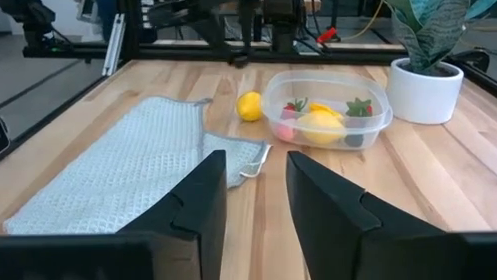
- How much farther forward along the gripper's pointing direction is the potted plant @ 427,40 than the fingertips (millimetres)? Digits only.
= 350
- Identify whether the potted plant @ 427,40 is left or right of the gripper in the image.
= right
